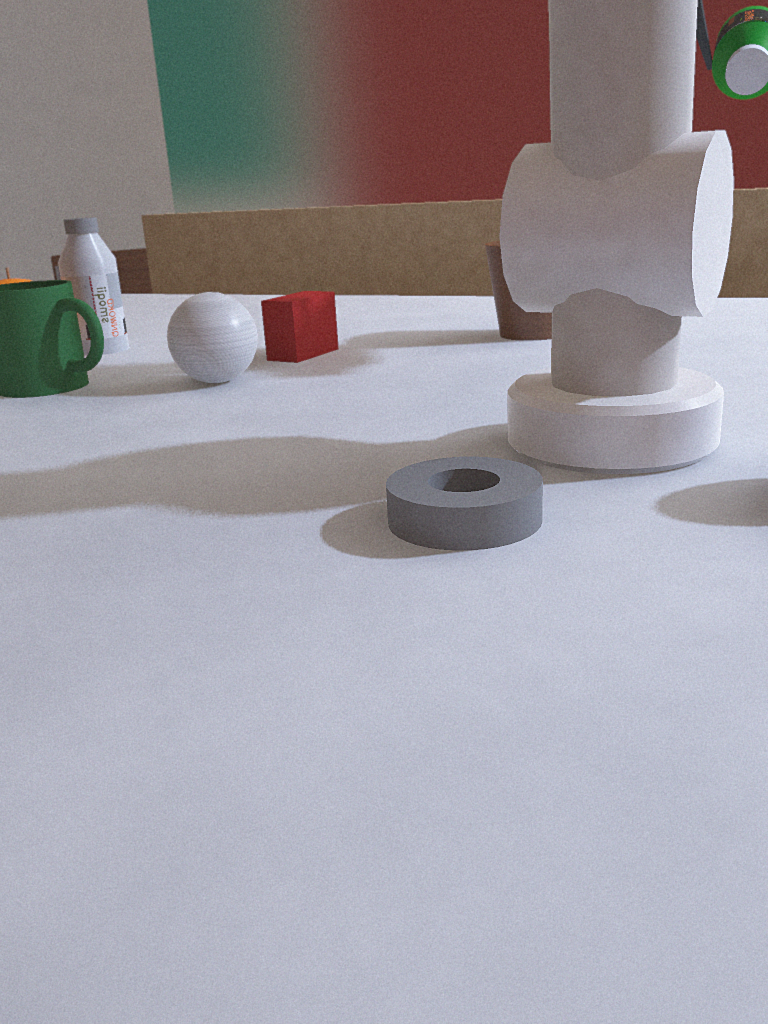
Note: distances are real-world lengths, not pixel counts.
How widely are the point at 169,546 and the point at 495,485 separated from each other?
14.5cm

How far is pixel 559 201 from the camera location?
1.398ft

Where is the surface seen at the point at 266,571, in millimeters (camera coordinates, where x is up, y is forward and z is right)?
(-24, 359, -47)

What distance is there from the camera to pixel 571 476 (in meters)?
0.447

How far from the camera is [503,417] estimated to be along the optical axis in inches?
22.05

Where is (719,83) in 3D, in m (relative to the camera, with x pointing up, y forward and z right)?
(0.316, 0.655, 0.247)

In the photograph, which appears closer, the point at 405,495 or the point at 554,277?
the point at 405,495

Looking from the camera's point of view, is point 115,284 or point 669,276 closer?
point 669,276

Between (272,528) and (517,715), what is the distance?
0.180 m

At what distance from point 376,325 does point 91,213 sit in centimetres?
485.4

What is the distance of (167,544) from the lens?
392mm

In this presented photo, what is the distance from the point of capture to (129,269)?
2.739 m

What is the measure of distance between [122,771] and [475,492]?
192 millimetres

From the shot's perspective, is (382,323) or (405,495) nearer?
(405,495)

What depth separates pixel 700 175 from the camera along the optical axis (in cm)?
39.5

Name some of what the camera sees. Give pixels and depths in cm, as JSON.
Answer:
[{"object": "mug", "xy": [45, 339], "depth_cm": 68.2}, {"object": "block", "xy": [300, 326], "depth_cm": 75.9}]

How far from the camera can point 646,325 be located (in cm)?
44.1

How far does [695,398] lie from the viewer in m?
0.442
